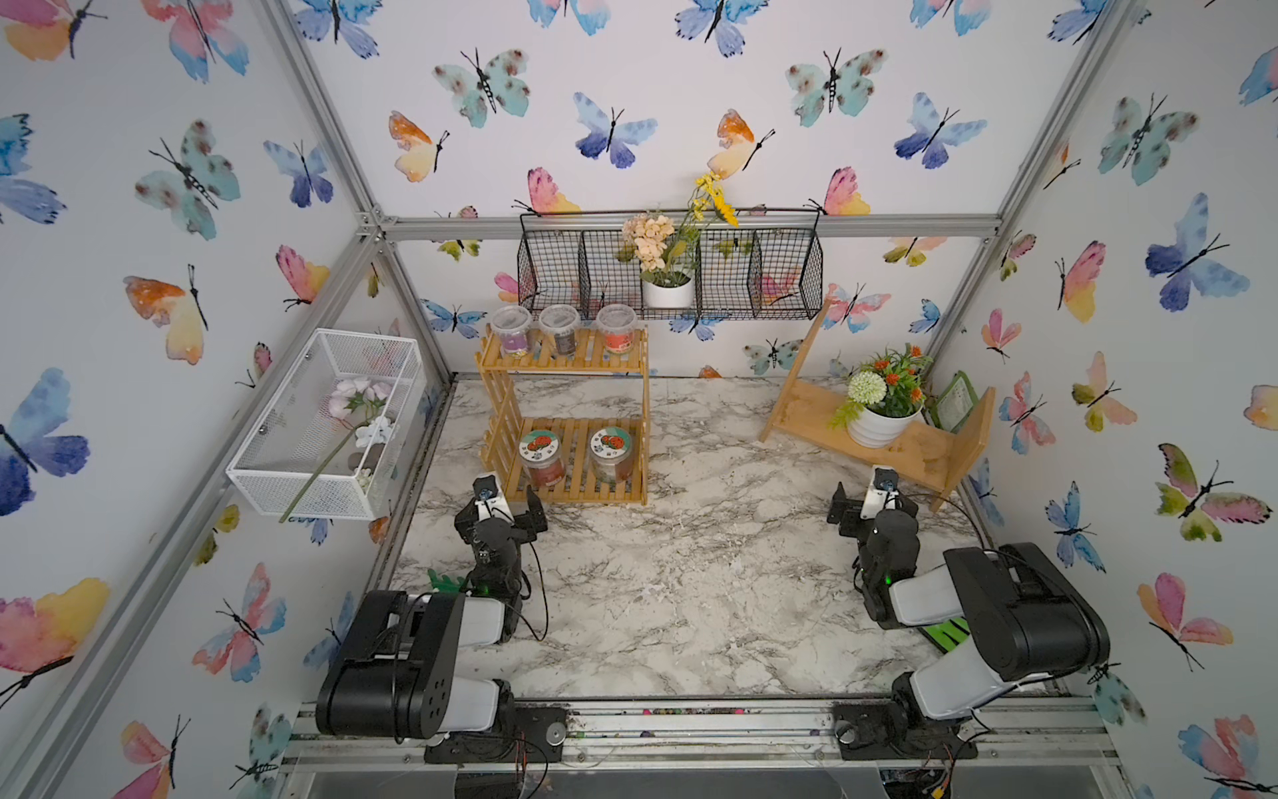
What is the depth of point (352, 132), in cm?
84.8
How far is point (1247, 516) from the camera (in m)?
0.57
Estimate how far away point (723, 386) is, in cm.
121.9
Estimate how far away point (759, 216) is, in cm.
96.4
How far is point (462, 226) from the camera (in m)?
0.95
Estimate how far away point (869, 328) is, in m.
1.15
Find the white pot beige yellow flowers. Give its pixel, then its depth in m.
(663, 245), 0.837 m
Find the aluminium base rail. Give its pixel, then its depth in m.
(1064, 744), 0.747 m
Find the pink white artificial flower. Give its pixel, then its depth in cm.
(353, 401), 75.5 cm
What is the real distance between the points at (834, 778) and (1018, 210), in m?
1.00
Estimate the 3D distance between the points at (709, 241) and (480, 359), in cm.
47.9
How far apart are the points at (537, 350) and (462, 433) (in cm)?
37.1
